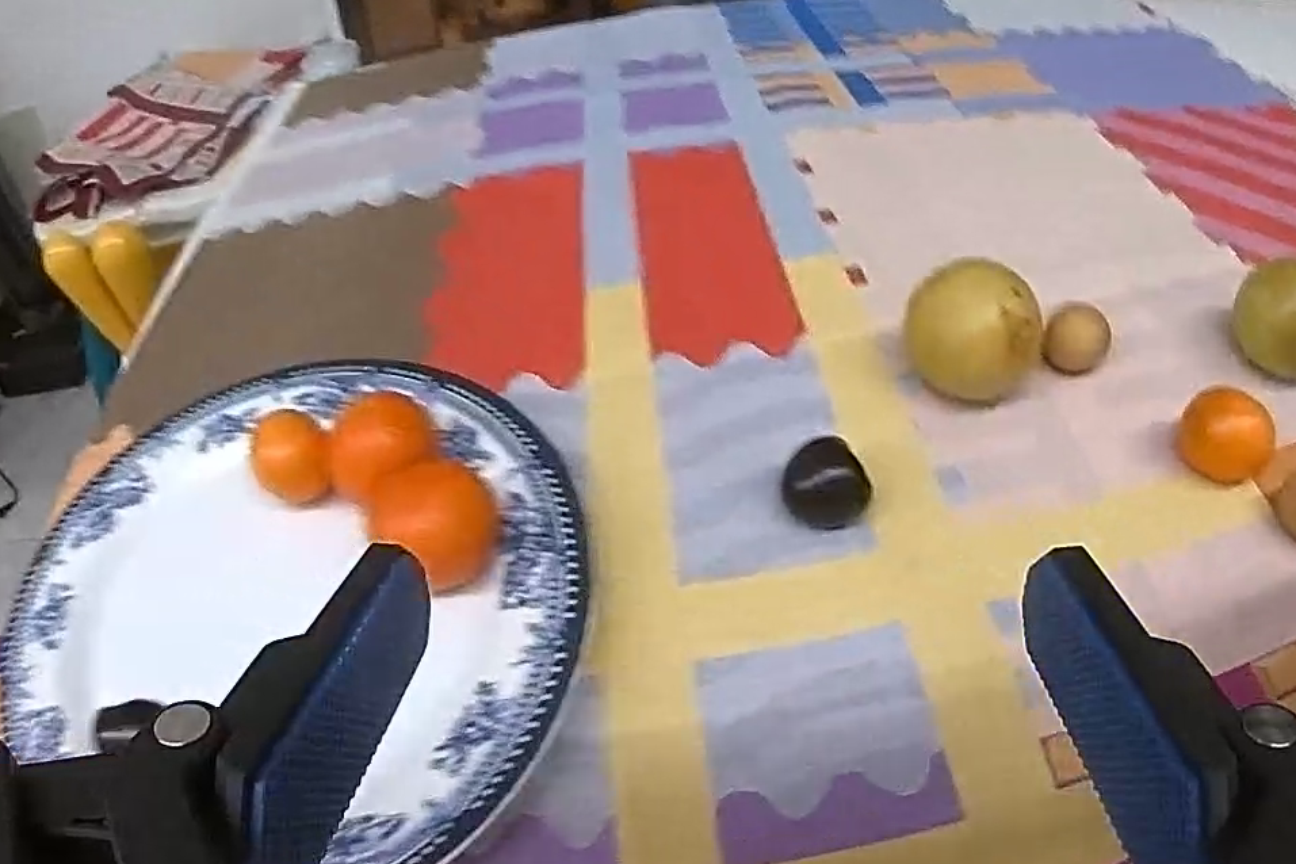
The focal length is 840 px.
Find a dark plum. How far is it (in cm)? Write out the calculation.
Location: (825, 481)
Edges: (797, 450), (852, 526)
Span in pixels = √((852 − 797)² + (526 − 450)²) = 94 px
Actual span ≈ 2.8 cm
Depth = focal length × actual span ÷ span in pixels = 840 × 2.8 ÷ 94 = 25.0 cm
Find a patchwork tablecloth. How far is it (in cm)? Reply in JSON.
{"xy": [845, 833], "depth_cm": 17.5}
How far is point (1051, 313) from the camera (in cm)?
32.1
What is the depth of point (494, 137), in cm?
48.1
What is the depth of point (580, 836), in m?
0.177
